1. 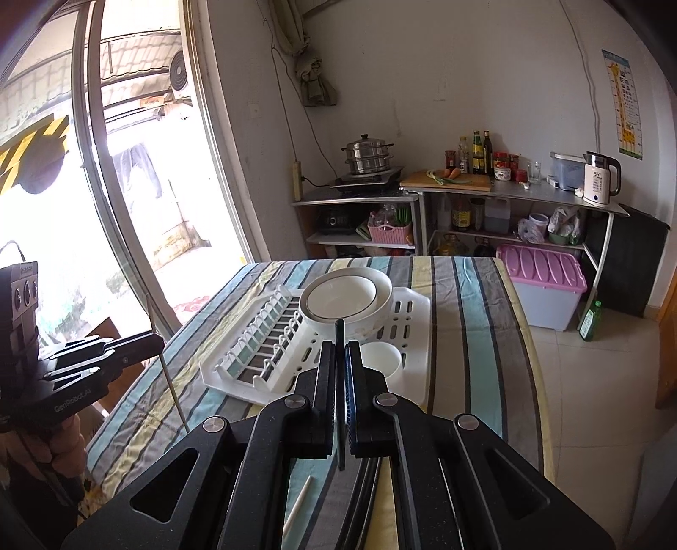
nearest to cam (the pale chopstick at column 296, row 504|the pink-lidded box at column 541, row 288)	The pale chopstick
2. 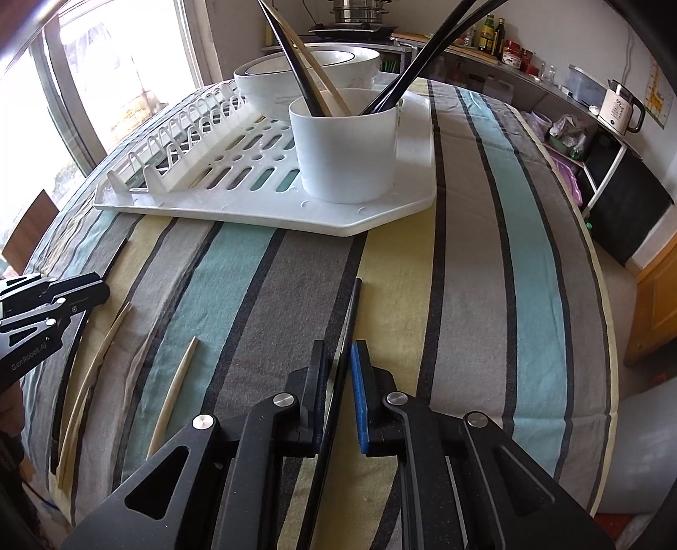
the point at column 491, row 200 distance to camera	181mm
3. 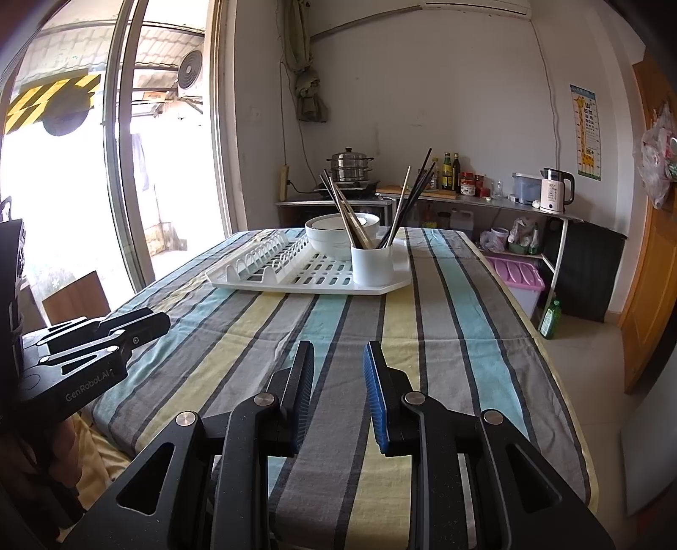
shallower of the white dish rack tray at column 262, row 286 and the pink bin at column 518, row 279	The white dish rack tray
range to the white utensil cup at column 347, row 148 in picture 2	128mm
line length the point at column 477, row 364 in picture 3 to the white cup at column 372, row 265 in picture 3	211mm
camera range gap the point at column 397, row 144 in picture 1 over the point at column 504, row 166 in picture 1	328mm
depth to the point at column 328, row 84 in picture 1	1354mm
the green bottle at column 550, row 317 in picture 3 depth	1124mm
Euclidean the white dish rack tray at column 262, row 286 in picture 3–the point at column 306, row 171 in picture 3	1605mm
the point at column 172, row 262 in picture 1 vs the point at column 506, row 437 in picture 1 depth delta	3032mm
